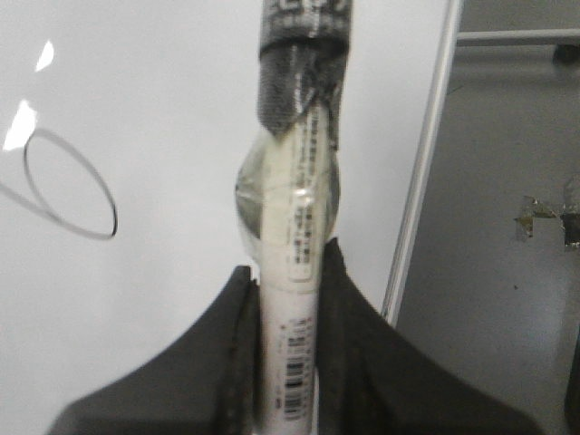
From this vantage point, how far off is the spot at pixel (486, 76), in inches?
43.2 inches

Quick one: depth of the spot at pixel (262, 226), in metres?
0.102 metres

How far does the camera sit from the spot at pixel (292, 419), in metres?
0.108 metres

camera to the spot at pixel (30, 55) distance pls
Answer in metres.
0.235 metres

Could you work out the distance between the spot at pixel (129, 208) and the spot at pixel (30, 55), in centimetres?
9.5 centimetres

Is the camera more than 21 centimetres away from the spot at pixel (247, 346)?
no

